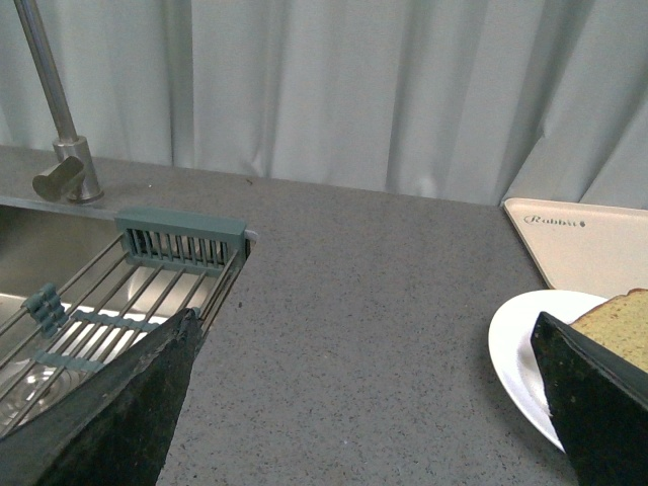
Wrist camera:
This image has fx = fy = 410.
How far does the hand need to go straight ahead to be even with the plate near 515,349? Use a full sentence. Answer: The along-axis distance from the fingertips to the plate near 515,349 works out to 213 millimeters.
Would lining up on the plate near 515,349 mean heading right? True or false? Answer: True.
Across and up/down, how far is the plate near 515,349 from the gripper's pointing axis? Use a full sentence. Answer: The sideways and vertical offset from the gripper's axis to the plate near 515,349 is 179 millimeters to the right and 216 millimeters down.
